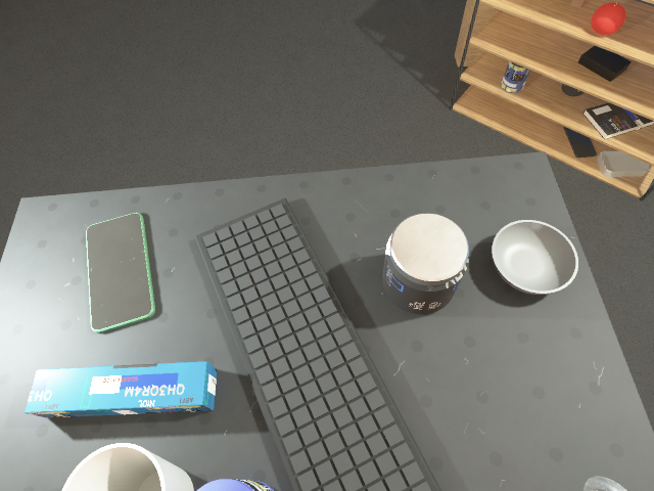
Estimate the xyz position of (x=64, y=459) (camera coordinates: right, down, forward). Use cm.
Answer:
(-27.8, 22.7, 46.8)

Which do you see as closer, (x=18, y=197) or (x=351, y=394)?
(x=351, y=394)

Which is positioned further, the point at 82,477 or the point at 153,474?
the point at 153,474

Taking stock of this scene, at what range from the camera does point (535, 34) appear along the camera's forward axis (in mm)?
1405

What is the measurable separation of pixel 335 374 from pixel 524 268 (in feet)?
0.863

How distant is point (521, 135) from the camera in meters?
1.570

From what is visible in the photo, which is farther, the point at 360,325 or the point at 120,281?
the point at 120,281

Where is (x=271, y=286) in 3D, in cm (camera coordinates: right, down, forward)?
(-6.7, 5.0, 53.1)

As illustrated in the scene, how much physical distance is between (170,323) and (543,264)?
45.8cm

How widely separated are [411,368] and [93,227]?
1.486ft

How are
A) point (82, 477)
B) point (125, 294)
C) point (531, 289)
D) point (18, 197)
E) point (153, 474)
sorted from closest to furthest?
1. point (82, 477)
2. point (153, 474)
3. point (531, 289)
4. point (125, 294)
5. point (18, 197)

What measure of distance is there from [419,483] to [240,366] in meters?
0.223

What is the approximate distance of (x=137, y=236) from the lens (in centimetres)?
58.6

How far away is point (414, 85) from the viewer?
5.677ft

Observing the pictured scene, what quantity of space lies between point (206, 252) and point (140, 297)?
0.096 meters

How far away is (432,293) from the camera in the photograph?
457mm

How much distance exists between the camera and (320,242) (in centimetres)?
57.5

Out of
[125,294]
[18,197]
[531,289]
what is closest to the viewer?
[531,289]

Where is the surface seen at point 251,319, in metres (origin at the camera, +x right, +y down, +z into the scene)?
(-0.088, 0.086, 0.515)

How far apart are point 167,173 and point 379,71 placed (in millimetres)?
924

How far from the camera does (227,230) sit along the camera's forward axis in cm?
57.2

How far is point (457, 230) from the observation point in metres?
0.463

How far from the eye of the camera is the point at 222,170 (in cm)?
158.5
